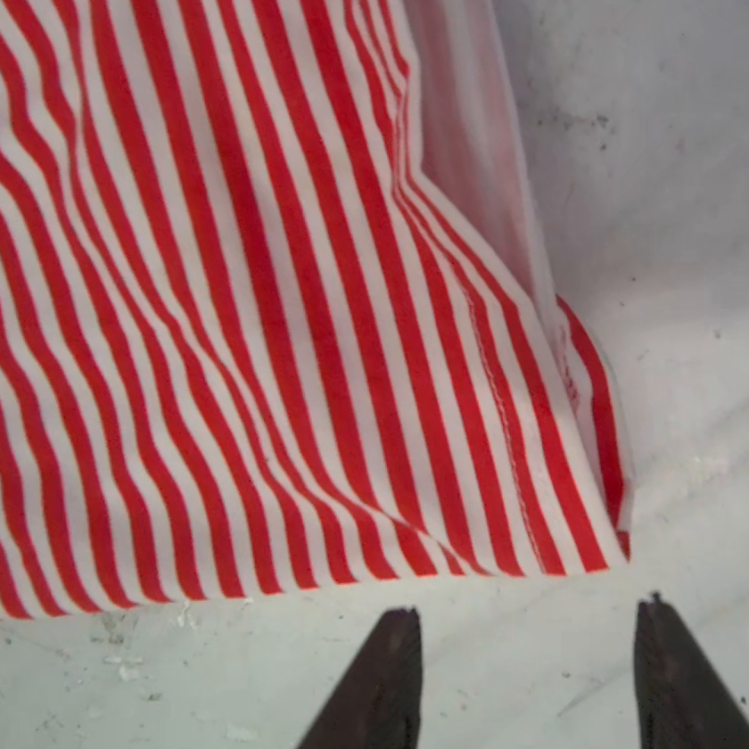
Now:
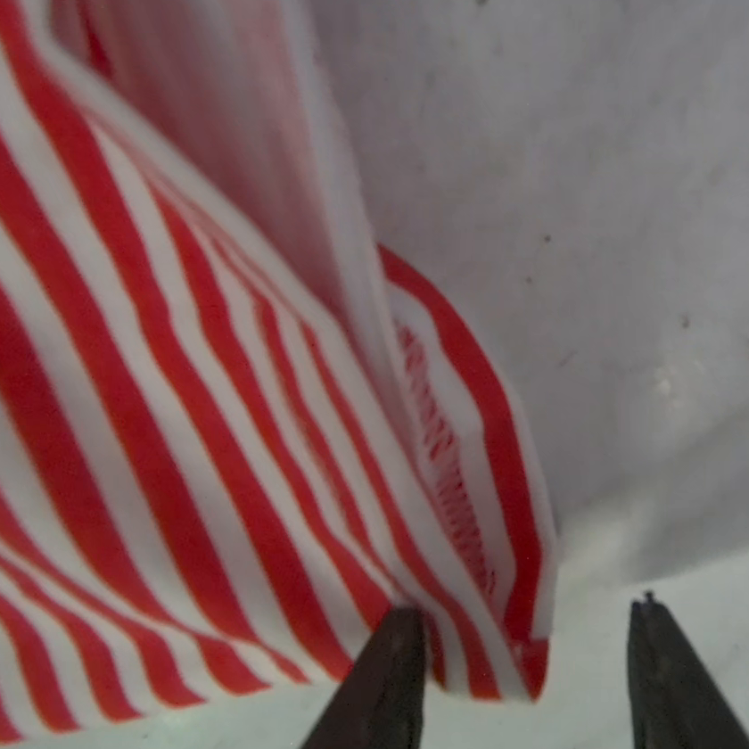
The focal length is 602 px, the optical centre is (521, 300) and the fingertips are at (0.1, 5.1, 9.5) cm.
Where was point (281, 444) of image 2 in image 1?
[468, 398]
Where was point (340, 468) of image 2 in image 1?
[505, 412]
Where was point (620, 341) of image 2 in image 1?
[676, 345]
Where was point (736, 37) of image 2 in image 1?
[745, 169]
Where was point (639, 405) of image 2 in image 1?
[688, 388]
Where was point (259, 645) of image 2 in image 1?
[432, 539]
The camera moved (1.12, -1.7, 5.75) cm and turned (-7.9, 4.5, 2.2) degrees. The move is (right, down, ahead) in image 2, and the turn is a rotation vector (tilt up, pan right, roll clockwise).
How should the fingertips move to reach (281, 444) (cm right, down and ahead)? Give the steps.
Match in image 1: (468, 398)
Lens distortion: small
Without the rotation = (468, 398) rotated by (7.9, -4.5, -2.2) degrees = (423, 318)
Parallax in x = 423 - 281 = 142 px
Pixels from centre = 423 - 521 = -98 px
Depth = (focal length · move right - pixels from centre · move ahead) / parallax = (602 · 1.12 - (-98) · 5.75) / 142 = (674.24 - (-563.5)) / 142 = 1237.74 / 142 = 8.7 cm
Right of the camera = (x - centre x) · depth / focal length = (281 - 521) · 8.7 / 602 = -3.5 cm
Down from the camera = (y - centre y) · depth / focal length = (444 - 300) · 8.7 / 602 = 2.1 cm
Offset = (right, down, depth) - fingertips = (-3.5, 2.1, 8.7) - (0.1, 5.1, 9.5) = (-3.6, -3.0, -0.8) cm
Would the fingertips close on that exact spot? no
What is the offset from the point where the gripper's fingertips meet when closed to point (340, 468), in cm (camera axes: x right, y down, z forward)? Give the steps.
Match in image 1: (505, 412)
Lens distortion: small
Without the rotation = (505, 412) rotated by (7.9, -4.5, -2.2) degrees = (461, 329)
Parallax in y = 329 - 468 = -139 px
Pixels from centre = 329 - 300 = 29 px
Depth = (focal length · move down - pixels from centre · move ahead) / parallax = (602 · (-1.7) - 29 · 5.75) / (-139) = (-1023.4 - 166.75) / (-139) = -1190.15 / (-139) = 8.6 cm
Right of the camera ≈ -2.6 cm
Down from the camera ≈ 2.2 cm
Offset = (right, down, depth) - fingertips = (-2.6, 2.2, 8.6) - (0.1, 5.1, 9.5) = (-2.7, -2.9, -0.9) cm
Would the fingertips close on that exact spot? no
